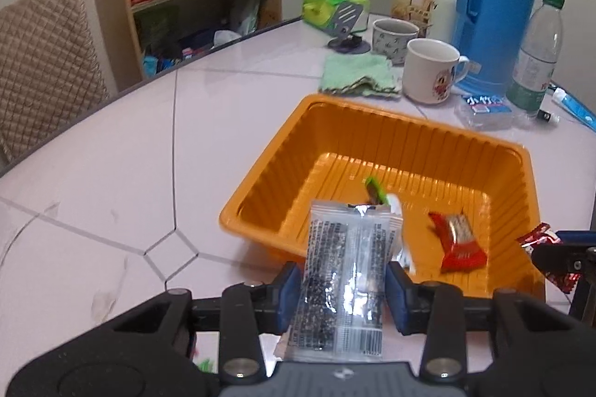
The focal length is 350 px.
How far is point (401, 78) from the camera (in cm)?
58.9
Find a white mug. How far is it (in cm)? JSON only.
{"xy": [434, 77], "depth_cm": 48.5}
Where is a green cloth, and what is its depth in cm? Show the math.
Pixel: (358, 74)
Endpoints: (322, 71), (397, 75)
Span in pixels = sqrt((397 - 322)**2 + (75 - 71)**2) = 75 px
Physical span ~ 12.3 cm
Distance = focal length * physical span / span in pixels = 350 * 12.3 / 75 = 57.4 cm
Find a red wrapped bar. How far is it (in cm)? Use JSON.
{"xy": [457, 246], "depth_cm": 31.0}
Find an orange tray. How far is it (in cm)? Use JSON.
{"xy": [269, 187], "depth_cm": 32.5}
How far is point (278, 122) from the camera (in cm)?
47.8
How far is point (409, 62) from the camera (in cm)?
49.5
